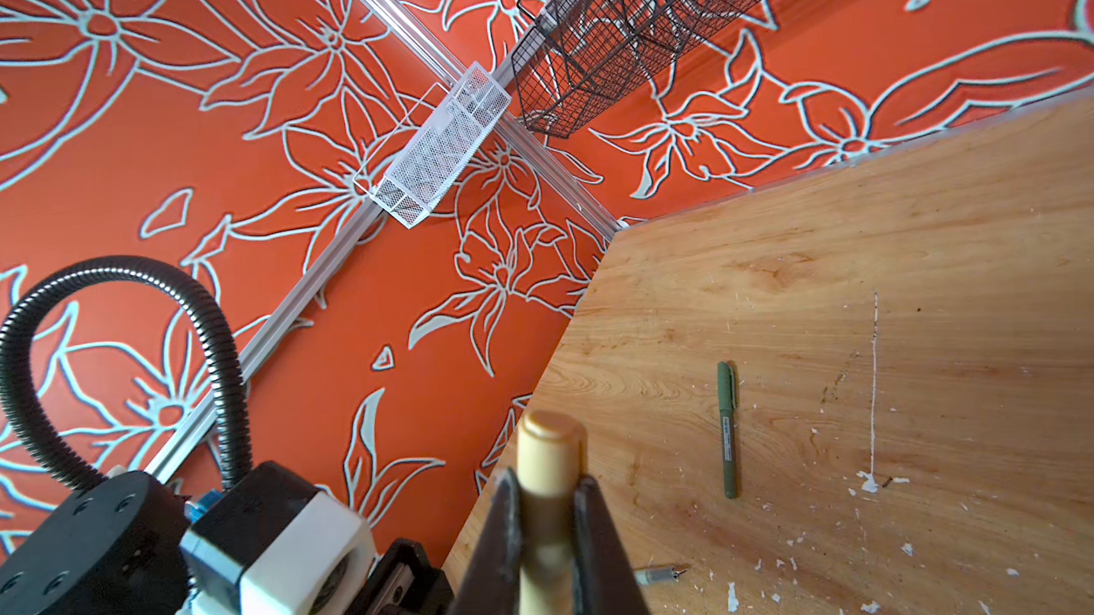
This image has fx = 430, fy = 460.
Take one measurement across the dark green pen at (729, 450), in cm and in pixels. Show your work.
Real size ≈ 13.3 cm
Opposite edges: (725, 362), (732, 498)
Size in the image = √((732 − 725)² + (498 − 362)²) = 136 px
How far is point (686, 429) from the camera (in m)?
0.492
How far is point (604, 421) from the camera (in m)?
0.609
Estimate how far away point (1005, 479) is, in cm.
27.7
